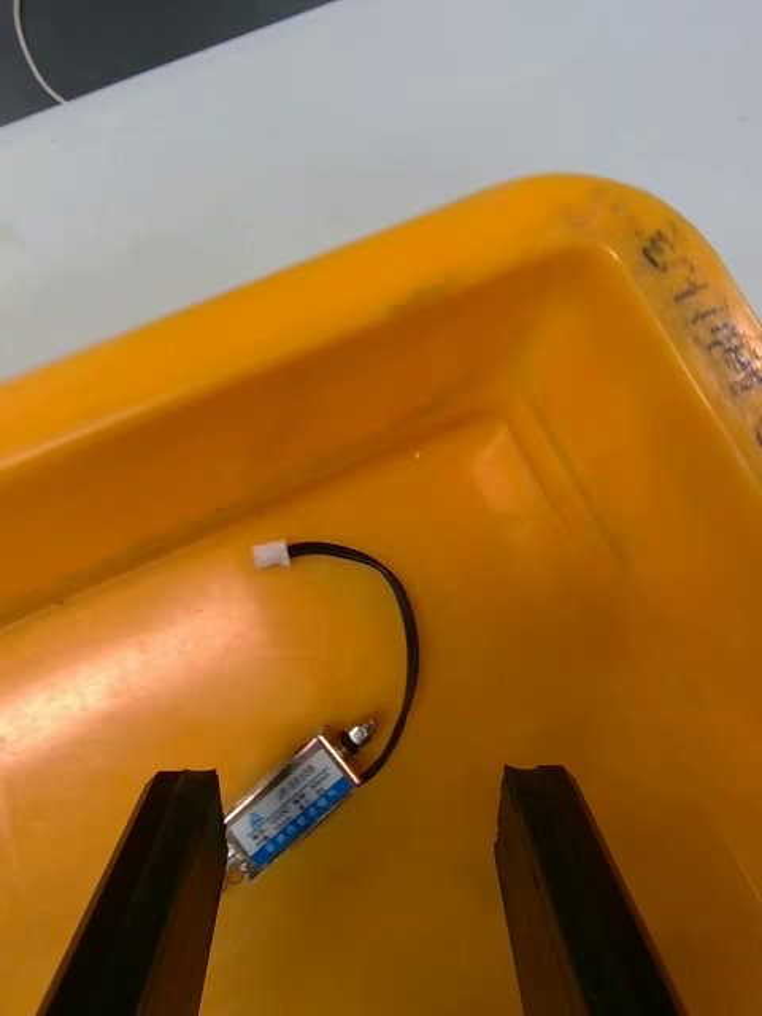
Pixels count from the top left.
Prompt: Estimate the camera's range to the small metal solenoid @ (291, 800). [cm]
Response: 13.2 centimeters

